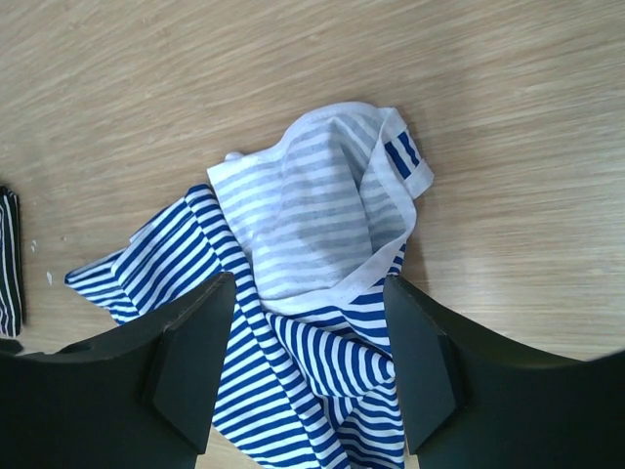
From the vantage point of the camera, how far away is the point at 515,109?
197mm

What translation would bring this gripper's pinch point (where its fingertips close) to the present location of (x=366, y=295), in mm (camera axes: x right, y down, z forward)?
(31, 14, 53)

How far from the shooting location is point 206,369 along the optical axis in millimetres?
109

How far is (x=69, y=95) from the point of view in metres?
0.360

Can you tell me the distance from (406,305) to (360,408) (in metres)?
0.193

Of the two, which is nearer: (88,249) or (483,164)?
(483,164)

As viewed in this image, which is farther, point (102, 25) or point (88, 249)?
point (88, 249)

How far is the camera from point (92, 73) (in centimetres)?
33.8

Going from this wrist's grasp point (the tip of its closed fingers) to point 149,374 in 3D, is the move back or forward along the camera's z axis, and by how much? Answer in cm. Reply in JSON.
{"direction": "back", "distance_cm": 7.7}

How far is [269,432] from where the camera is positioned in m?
0.289

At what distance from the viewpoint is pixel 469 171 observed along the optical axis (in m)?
0.214

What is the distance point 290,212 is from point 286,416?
156 mm

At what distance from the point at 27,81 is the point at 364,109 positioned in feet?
1.216

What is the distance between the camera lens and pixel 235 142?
283mm

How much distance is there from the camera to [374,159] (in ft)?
0.689

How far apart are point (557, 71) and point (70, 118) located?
400 mm

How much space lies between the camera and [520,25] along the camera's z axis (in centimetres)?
18.8

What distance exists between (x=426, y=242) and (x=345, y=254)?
55 mm

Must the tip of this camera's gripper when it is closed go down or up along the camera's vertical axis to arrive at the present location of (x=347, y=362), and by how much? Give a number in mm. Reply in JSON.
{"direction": "down", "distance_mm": 58}

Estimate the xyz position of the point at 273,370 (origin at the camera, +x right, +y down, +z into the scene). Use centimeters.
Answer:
(-2.9, 9.9, 27.6)

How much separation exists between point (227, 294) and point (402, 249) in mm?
124

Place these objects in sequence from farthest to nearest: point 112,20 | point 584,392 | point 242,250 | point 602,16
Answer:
point 112,20, point 242,250, point 602,16, point 584,392

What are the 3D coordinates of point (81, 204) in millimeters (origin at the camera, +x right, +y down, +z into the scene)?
(-239, -30, 389)

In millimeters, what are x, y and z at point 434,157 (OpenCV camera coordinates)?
(70, -44, 221)

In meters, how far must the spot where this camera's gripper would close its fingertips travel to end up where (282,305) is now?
0.117

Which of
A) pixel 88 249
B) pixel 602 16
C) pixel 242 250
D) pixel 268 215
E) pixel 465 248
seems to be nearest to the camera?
pixel 602 16

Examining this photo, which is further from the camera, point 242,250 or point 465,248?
point 242,250
